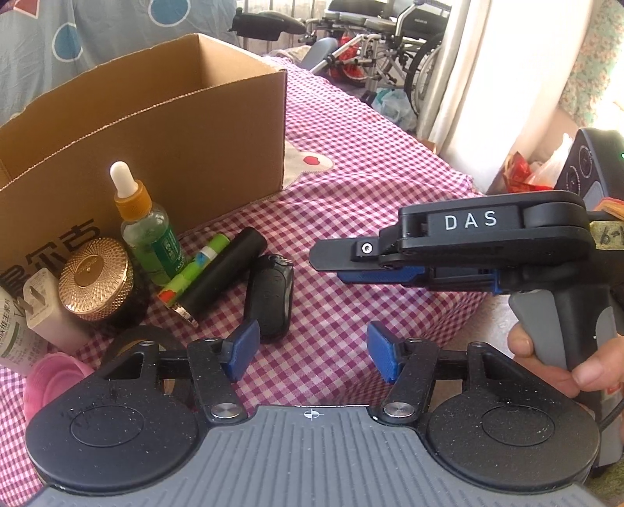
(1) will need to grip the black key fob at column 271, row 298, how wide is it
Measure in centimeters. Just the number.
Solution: 2.8
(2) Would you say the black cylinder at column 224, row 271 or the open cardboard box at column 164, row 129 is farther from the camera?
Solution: black cylinder
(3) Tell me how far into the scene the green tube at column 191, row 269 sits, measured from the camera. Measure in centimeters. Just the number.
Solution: 17.7
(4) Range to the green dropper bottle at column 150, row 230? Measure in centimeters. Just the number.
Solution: 14.6
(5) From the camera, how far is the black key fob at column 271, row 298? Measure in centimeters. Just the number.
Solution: 16.9
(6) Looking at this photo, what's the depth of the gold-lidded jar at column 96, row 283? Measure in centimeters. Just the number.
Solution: 13.3
